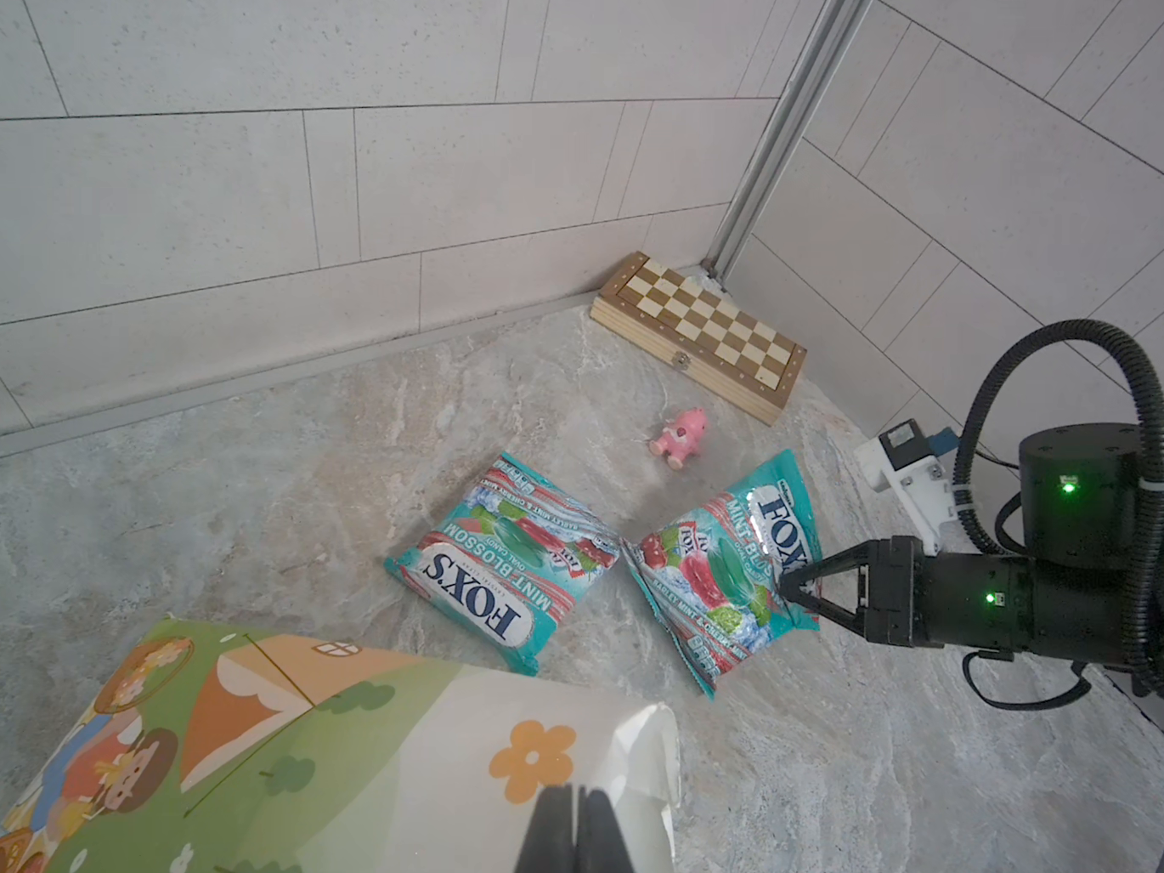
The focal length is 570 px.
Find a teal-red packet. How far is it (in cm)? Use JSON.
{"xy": [712, 563], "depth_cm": 46.6}
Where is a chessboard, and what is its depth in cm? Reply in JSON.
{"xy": [655, 308], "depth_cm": 66.5}
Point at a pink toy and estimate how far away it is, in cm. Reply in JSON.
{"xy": [678, 442], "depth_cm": 57.0}
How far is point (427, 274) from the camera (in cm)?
57.0
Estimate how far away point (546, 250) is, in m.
0.643
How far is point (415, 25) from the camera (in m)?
0.406
